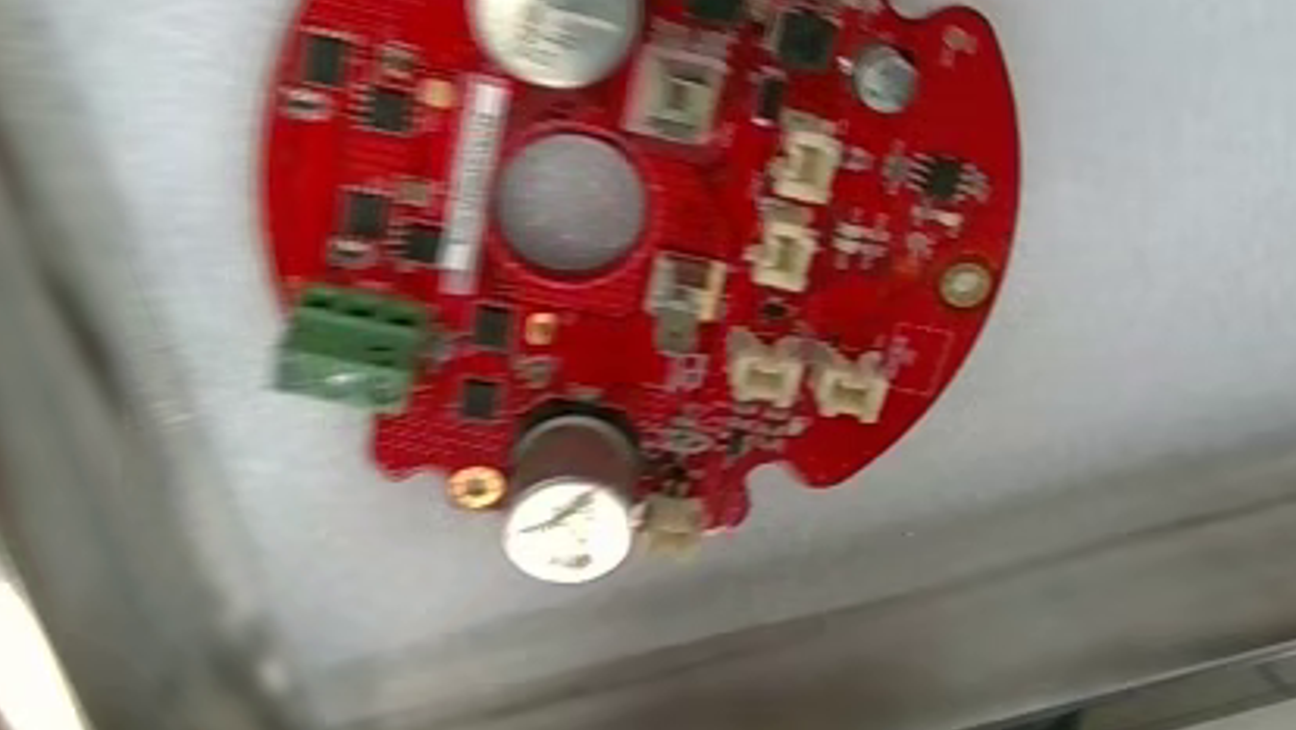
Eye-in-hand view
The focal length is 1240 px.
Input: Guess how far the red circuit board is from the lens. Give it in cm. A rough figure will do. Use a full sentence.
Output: The scene depth at the red circuit board is 15 cm.
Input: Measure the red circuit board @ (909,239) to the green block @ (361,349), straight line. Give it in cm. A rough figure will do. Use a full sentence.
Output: As the crow flies, the red circuit board @ (909,239) to the green block @ (361,349) is 7 cm.
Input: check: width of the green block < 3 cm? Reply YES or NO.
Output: YES.
